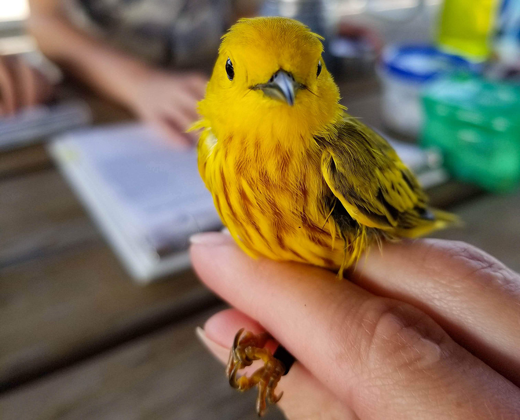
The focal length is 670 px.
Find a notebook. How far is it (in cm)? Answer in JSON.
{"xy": [158, 192], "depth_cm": 65.4}
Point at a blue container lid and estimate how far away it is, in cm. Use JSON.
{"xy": [421, 62], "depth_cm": 81.7}
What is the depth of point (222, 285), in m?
0.505
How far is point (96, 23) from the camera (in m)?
1.109
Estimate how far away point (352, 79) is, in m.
0.981
